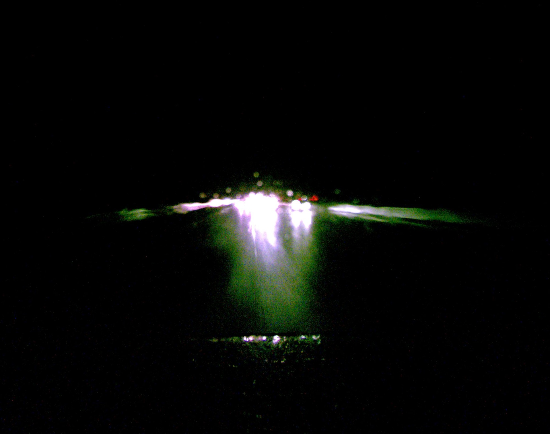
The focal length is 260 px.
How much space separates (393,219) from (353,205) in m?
7.02

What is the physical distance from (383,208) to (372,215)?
4.75 feet

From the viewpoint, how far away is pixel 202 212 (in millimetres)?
31523

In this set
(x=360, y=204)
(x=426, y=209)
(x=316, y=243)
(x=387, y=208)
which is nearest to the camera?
(x=316, y=243)

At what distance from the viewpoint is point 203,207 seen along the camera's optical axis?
3687 centimetres

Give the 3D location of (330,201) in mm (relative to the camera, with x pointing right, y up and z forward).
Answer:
(6596, 1925, 32192)

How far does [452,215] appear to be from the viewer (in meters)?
12.9

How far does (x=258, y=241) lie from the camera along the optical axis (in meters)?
10.1

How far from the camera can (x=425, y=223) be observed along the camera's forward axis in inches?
573

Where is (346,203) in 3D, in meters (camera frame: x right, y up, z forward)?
(7.00, 1.34, 26.75)

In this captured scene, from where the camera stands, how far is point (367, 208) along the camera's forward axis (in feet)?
71.1

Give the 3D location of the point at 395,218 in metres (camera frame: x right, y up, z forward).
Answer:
(7.55, -0.07, 17.60)

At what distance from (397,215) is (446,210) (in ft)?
12.1

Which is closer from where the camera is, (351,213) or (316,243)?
(316,243)

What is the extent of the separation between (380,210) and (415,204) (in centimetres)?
334

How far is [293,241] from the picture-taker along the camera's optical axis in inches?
406

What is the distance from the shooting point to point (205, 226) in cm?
1613

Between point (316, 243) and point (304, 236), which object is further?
point (304, 236)

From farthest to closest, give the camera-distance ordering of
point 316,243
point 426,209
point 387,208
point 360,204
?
point 360,204 → point 387,208 → point 426,209 → point 316,243

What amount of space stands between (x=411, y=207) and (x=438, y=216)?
2783 mm

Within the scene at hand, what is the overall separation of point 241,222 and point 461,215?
11987 mm

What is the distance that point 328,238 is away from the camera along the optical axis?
1100 centimetres
